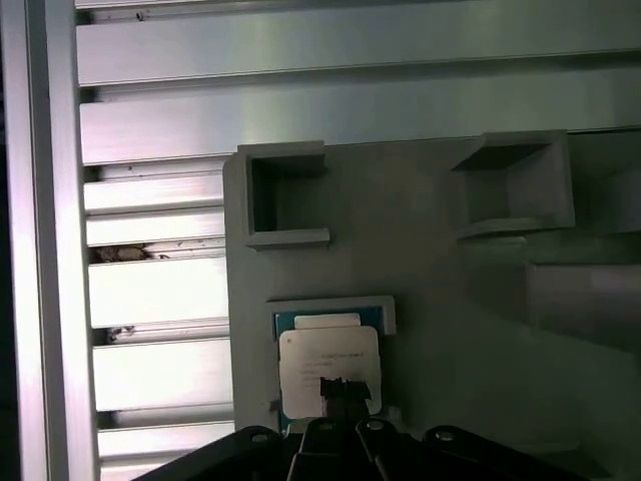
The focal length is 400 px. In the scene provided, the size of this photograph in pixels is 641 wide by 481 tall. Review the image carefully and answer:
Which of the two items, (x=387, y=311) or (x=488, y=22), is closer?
(x=387, y=311)

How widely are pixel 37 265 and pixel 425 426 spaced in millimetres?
201

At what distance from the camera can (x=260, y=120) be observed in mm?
194

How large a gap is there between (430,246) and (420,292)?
2.2cm

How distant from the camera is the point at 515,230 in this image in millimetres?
155

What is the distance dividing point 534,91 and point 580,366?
0.136 m

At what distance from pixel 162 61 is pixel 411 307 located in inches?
6.72

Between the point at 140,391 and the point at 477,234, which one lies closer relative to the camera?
the point at 477,234

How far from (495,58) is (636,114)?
0.076m

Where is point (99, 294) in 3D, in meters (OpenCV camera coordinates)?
(-0.107, 0.024, 0.191)

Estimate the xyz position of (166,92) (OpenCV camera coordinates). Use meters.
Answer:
(-0.077, -0.076, 0.196)

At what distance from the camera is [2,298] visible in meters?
0.193

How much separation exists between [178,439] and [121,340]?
0.182 ft

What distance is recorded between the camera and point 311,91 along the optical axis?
0.195m

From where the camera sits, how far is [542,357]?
0.612ft

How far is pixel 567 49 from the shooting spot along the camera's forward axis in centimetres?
19.7

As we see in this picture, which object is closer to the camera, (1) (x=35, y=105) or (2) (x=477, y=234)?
(2) (x=477, y=234)

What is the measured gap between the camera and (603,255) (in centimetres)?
18.9

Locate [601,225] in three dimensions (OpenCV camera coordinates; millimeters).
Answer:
(134, -9, 187)

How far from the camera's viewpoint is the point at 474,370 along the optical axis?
0.186 m

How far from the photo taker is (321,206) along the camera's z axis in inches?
7.39
